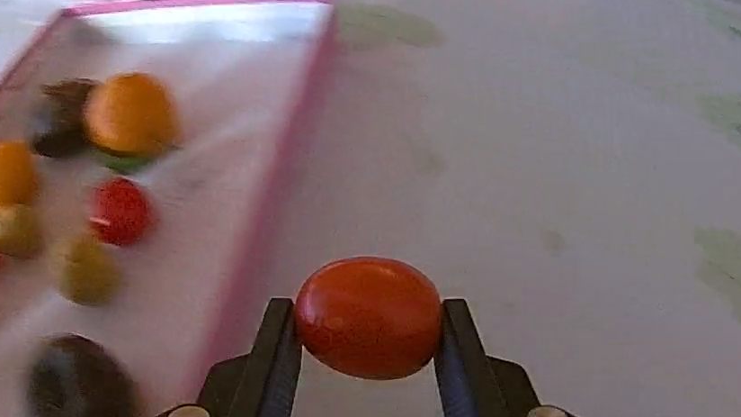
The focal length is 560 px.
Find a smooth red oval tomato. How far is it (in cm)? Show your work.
Position in the image: (370, 318)
Endpoints: (293, 311), (441, 325)
Apparent size = sqrt((441 - 293)^2 + (325 - 311)^2) = 149 px
Real size ≈ 3.0 cm
Distance from the camera = focal length * real size / apparent size = 560 * 3.0 / 149 = 11.3 cm
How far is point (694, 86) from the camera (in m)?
0.27
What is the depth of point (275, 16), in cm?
29.5
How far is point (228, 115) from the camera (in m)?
0.27
